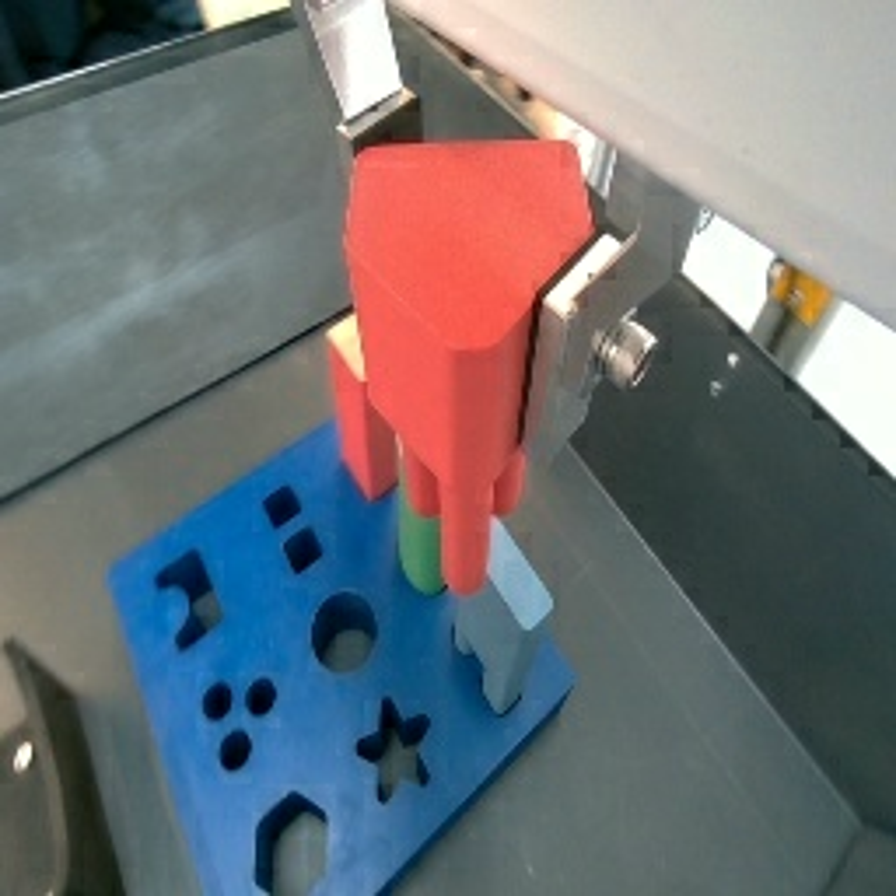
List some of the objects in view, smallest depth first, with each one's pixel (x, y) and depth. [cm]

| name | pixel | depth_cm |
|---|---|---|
| light blue block | [505, 624] | 27.5 |
| blue shape sorting board | [285, 659] | 35.0 |
| green block | [421, 561] | 35.0 |

